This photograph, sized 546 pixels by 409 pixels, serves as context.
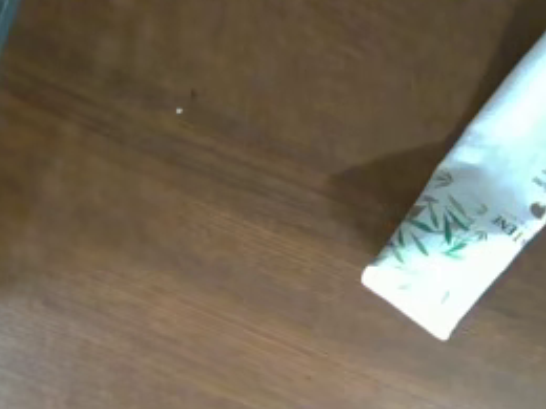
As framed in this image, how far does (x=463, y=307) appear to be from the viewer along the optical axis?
331 mm

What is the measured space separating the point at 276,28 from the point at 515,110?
12.7cm

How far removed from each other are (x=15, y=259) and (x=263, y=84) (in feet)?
0.527

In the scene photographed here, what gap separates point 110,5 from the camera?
1.170 feet

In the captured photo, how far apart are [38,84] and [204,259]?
0.404ft

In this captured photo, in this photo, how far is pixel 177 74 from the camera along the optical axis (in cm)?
35.9

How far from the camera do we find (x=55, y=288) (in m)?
0.370

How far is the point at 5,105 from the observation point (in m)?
0.362

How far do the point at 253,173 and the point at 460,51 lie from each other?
12.5 cm

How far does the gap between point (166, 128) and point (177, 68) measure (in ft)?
0.103

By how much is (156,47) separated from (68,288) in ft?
0.445

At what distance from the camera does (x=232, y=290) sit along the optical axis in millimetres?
368

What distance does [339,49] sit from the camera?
0.355m

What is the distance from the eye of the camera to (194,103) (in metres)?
0.360

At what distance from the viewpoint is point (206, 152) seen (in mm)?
362

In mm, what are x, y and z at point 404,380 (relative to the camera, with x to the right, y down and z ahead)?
(73, 98, 370)

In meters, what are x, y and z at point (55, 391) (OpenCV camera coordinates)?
(-0.119, 0.103, 0.375)

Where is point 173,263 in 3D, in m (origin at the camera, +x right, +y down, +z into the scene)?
(-0.053, 0.032, 0.367)
